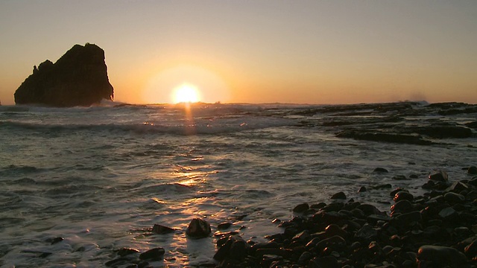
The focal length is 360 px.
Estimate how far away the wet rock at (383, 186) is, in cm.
579.7
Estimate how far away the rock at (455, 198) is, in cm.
467.6
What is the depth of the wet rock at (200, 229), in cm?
389.8
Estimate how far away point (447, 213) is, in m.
3.965
